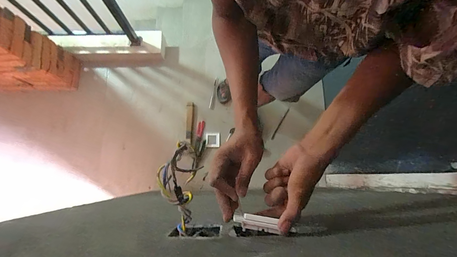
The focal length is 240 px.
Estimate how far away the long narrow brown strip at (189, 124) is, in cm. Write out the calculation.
Edges: (190, 102), (189, 142)
Real size ≈ 24.1 cm
Apparent size = √((190 − 189)² + (142 − 102)²) = 40 px
Distance from the camera = focal length × real size / apparent size = 240 × 24.1 / 40 = 144.6 cm
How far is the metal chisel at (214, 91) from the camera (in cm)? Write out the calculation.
Edges: (217, 77), (210, 109)
Real size ≈ 20.0 cm
Apparent size = √((217 − 210)² + (109 − 77)²) = 33 px
Distance from the camera = focal length × real size / apparent size = 240 × 20.0 / 33 = 145.5 cm
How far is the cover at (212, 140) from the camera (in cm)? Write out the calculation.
Edges: (212, 132), (212, 148)
Real size ≈ 9.2 cm
Apparent size = 148 − 132 = 16 px
Distance from the camera = focal length × real size / apparent size = 240 × 9.2 / 16 = 138.0 cm
